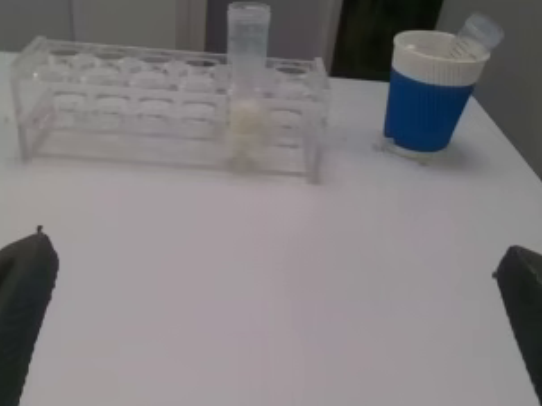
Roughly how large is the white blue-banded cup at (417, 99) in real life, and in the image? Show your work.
Physical size ~ 10.6 cm
Endpoints: (395, 148), (447, 34)
Size in the image = sqrt((447 - 395)**2 + (148 - 34)**2) = 125 px
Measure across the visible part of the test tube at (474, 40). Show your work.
Physical size ~ 3.6 cm
Endpoints: (461, 58), (490, 21)
Size in the image = sqrt((490 - 461)**2 + (58 - 21)**2) = 47 px
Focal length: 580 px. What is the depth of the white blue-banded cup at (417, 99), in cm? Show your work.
Depth = focal length * physical size / size in the image = 580 * 10.6 / 125 = 49.2 cm
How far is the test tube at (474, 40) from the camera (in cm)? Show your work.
Depth = focal length * physical size / size in the image = 580 * 3.6 / 47 = 44.4 cm
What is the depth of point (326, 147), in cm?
51.4
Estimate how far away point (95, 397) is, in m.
0.28
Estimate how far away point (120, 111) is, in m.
0.46
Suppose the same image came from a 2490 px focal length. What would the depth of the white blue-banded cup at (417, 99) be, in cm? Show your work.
Depth = focal length * physical size / size in the image = 2490 * 10.6 / 125 = 211.2 cm
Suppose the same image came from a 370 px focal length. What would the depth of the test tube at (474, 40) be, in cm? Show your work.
Depth = focal length * physical size / size in the image = 370 * 3.6 / 47 = 28.3 cm
